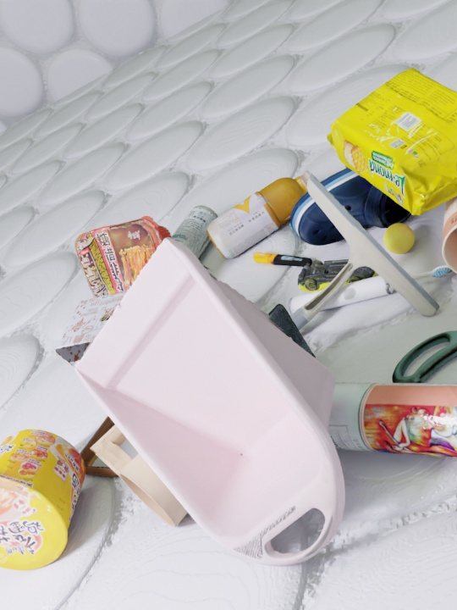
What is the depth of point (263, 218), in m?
1.199
